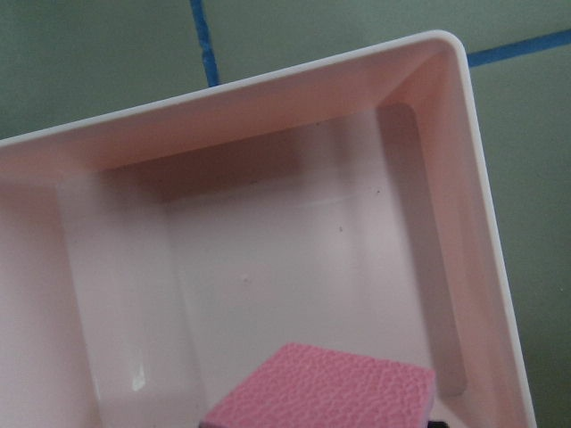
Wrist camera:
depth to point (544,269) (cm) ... 29.8
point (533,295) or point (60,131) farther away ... point (533,295)
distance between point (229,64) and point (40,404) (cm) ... 29.7
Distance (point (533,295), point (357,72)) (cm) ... 20.8
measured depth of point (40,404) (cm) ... 30.6
